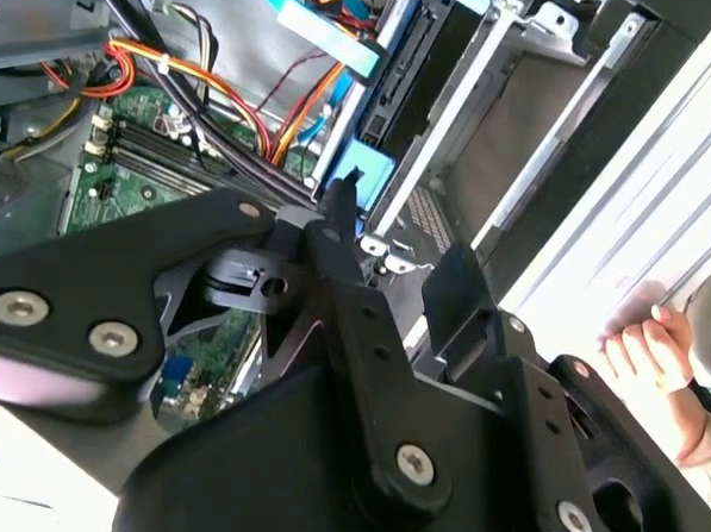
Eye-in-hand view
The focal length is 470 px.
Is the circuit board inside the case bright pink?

No, the circuit board is green.

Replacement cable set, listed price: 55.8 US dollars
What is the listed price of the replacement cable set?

The listed price of the replacement cable set is 55.8 US dollars.

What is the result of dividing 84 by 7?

The result is 12.

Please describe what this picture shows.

The picture shows a black robotic gripper positioned over an open computer case containing a green circuit board, coloured cables and metal framework, with a person's hand visible at the right.

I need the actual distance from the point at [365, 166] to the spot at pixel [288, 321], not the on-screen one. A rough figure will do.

Best guess: 5in.

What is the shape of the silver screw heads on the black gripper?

The silver screw heads are round.

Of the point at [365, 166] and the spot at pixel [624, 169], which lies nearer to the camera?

The point at [365, 166] is in front.

